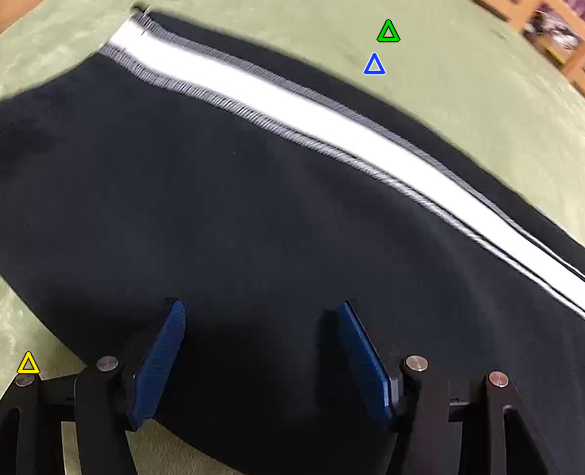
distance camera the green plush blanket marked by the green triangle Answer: approximately 0.308 m
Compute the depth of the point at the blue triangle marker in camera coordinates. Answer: approximately 0.253 m
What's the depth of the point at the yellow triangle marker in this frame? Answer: approximately 0.089 m
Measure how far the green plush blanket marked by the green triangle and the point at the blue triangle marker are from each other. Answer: approximately 0.121 m
